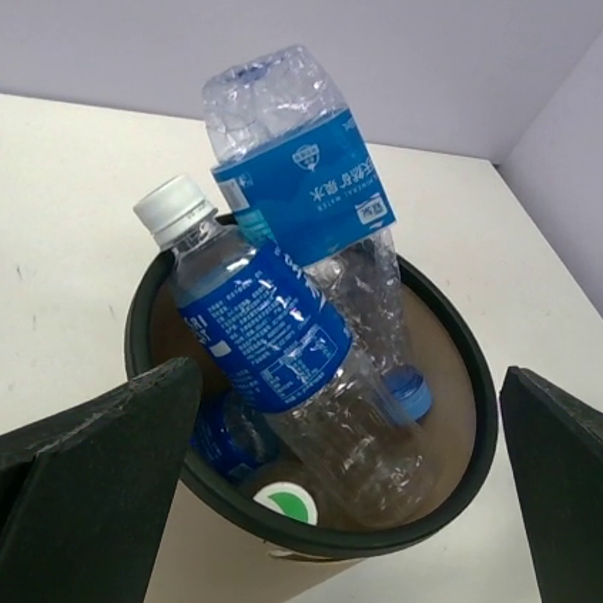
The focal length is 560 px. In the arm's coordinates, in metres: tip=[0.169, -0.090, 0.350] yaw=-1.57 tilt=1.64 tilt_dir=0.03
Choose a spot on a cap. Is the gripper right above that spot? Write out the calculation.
Cap: pixel (178, 204)
Going straight down, the gripper lands at: (243, 514)
Error right in the picture ≈ -0.061 m
Error up in the picture ≈ 0.116 m
Picture right, in the arm's axes = (cos(yaw), sin(yaw)) = (cos(-1.57), sin(-1.57)) = (0.001, -1.000)
Picture up, in the arm's axes = (-sin(yaw), cos(yaw)) = (1.000, 0.001)
Move = error right × picture right + error up × picture up = -0.061 × (0.001, -1.000) + 0.116 × (1.000, 0.001) = (0.116, 0.061) m
Goal = tip + move = (0.169, -0.090) + (0.116, 0.061) = (0.285, -0.029) m
Length of the move = √(0.116² + 0.061²) = 0.131 m
Lined up (within 0.02 m)? 0.131 ≥ 0.02, so no
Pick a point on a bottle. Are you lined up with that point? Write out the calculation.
Bottle: pixel (261, 318)
Going straight down, the gripper lands at: (243, 514)
Error right in the picture ≈ -0.011 m (measured in the arm's xy plane; from this camera angle, the point appears right of the landing spot)
Error up in the picture ≈ 0.082 m
Picture right, in the arm's axes = (cos(yaw), sin(yaw)) = (cos(-1.57), sin(-1.57)) = (0.001, -1.000)
Picture up, in the arm's axes = (-sin(yaw), cos(yaw)) = (1.000, 0.001)
Move = error right × picture right + error up × picture up = -0.011 × (0.001, -1.000) + 0.082 × (1.000, 0.001) = (0.082, 0.011) m
Goal = tip + move = (0.169, -0.090) + (0.082, 0.011) = (0.251, -0.079) m
Length of the move = √(0.082² + 0.011²) = 0.083 m
Lined up (within 0.02 m)? 0.083 ≥ 0.02, so no
